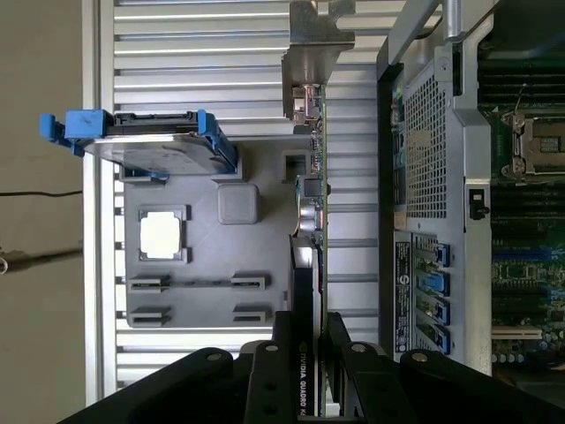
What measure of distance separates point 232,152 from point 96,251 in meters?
0.20

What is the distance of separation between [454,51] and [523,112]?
0.619 ft

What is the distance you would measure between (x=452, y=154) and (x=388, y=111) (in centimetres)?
14.9

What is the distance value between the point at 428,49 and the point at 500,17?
0.06 metres

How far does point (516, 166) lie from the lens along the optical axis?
362 mm

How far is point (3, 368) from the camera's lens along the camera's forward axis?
121.9 centimetres

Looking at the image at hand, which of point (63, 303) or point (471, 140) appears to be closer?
point (471, 140)

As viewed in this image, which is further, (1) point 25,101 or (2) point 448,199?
(1) point 25,101

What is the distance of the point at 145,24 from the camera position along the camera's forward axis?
0.40m

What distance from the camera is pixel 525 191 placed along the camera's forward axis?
1.194ft

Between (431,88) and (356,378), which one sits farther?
(431,88)

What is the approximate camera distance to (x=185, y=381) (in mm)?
94

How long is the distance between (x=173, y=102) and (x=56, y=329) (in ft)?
3.85

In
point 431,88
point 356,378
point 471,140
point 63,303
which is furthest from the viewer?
point 63,303

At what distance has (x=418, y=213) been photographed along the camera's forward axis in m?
0.30

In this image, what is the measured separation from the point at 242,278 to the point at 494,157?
0.29 meters

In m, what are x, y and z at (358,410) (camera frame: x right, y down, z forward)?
(0.019, 0.050, 0.088)

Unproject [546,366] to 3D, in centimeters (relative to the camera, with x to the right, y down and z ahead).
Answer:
(26.9, 15.4, 35.4)

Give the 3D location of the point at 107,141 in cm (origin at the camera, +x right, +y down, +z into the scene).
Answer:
(-12.3, -5.2, 24.2)

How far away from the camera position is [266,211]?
38.6 centimetres

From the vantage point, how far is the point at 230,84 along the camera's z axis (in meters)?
0.40

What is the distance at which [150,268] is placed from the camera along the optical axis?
38.7cm

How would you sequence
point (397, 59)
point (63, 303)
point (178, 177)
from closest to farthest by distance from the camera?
point (397, 59)
point (178, 177)
point (63, 303)
